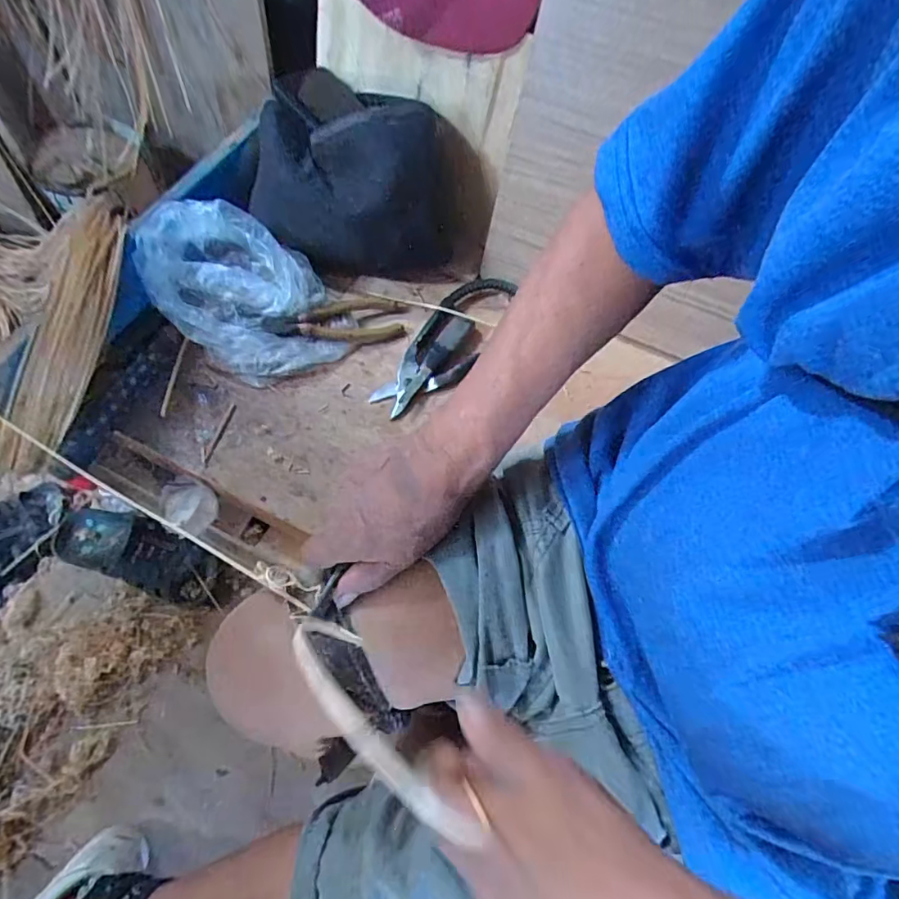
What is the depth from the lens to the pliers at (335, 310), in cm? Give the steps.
Opposite edges: (263, 324), (404, 325)
Real size across the line of sight ≈ 15.7 cm
Apparent size = √((404 − 263)² + (325 − 324)²) = 141 px
Focal length ≈ 530 px
Distance from the camera = focal length × real size ÷ apparent size = 530 × 15.7 ÷ 141 = 59.0 cm
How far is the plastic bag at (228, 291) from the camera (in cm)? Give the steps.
Opposite edges: (152, 208), (329, 363)
Real size across the line of sight ≈ 24.9 cm
Apparent size = √((329 − 152)² + (363 − 208)²) = 235 px
Distance from the camera = focal length × real size ÷ apparent size = 530 × 24.9 ÷ 235 = 56.2 cm
